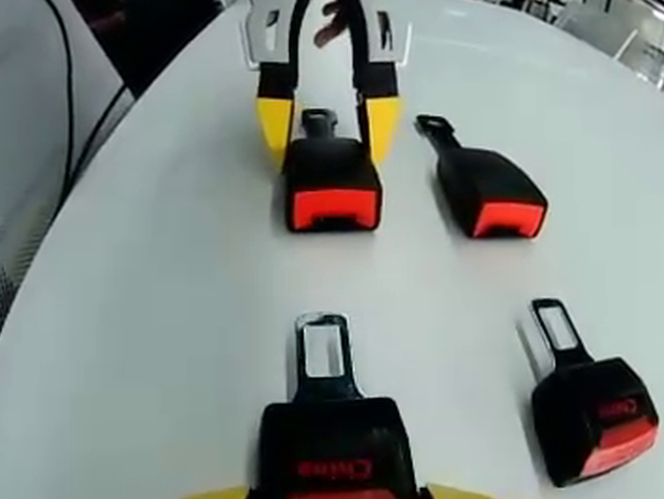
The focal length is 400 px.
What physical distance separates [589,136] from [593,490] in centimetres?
39.3

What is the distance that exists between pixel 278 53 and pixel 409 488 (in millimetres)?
224

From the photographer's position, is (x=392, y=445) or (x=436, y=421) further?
(x=436, y=421)

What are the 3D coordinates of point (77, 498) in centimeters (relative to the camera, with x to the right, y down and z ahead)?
(-9.7, 8.8, 10.4)

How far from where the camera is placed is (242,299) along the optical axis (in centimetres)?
18.1

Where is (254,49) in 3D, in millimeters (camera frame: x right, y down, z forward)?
(-44, -119, 211)

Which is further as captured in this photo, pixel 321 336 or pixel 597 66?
pixel 597 66

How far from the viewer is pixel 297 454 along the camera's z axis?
0.11 m

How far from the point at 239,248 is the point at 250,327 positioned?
53 mm

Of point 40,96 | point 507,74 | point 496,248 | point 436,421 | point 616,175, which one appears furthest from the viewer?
point 507,74

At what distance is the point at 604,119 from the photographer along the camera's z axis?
17.05 inches

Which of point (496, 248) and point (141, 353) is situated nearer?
point (141, 353)

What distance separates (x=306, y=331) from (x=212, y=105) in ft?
0.88

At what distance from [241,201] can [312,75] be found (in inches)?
9.25

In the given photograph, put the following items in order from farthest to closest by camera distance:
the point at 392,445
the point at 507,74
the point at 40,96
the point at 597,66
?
the point at 597,66
the point at 507,74
the point at 40,96
the point at 392,445

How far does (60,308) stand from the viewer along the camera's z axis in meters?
0.17

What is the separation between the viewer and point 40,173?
0.807 ft

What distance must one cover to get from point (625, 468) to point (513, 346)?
0.08 metres

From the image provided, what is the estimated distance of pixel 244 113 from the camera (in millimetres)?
334

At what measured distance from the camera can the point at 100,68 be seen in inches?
12.43

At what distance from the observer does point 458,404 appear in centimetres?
14.6

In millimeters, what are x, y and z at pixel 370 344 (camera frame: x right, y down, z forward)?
(17, 40, 166)

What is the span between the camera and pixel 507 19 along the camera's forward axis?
0.96 metres
